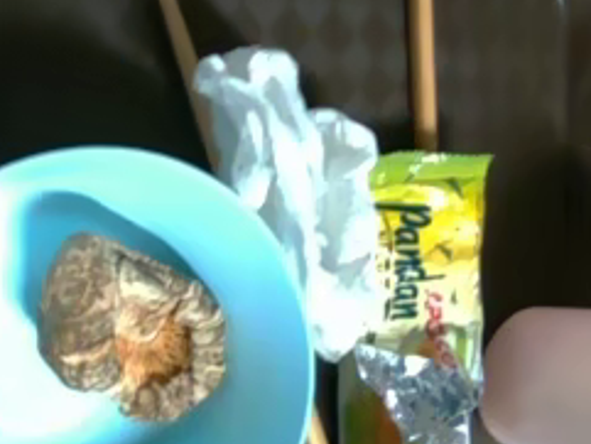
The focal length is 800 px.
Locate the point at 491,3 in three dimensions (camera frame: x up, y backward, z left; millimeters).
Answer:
(80, -310, -71)

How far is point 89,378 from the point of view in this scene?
195 mm

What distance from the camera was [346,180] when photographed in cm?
23.6

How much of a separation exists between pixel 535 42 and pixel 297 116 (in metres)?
0.17

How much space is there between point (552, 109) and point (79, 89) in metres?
0.20

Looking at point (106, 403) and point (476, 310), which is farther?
point (476, 310)

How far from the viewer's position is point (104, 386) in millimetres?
199

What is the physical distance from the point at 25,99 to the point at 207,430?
0.11 m

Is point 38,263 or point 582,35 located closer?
point 38,263

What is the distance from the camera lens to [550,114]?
0.34m

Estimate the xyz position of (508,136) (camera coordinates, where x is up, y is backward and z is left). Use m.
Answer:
(0.033, -0.323, -0.081)

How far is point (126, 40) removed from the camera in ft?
0.74

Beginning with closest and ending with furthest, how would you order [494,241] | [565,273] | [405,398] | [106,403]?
[106,403], [405,398], [494,241], [565,273]

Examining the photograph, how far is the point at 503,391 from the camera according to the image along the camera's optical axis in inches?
12.12

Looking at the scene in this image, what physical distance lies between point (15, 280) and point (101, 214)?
29mm

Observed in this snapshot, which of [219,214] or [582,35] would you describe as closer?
[219,214]

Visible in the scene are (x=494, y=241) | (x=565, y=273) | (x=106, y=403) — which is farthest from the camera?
(x=565, y=273)

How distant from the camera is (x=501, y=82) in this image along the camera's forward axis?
1.044 ft

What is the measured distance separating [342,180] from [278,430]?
0.242ft

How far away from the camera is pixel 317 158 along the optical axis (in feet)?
0.66

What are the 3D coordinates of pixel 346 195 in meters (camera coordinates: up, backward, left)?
(0.007, -0.233, -0.014)

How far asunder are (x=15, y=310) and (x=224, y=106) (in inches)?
3.14

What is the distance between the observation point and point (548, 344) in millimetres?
299
